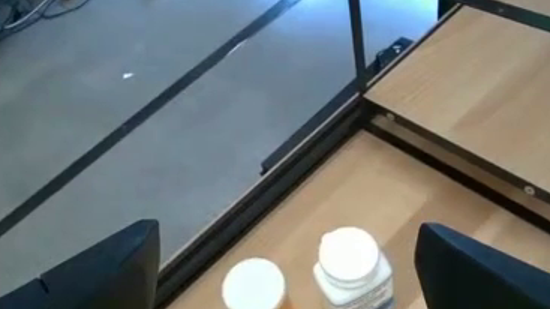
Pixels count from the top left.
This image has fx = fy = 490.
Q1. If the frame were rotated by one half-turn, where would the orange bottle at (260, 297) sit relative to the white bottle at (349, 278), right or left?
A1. right

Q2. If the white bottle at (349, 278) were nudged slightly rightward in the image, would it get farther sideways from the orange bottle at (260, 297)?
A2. yes

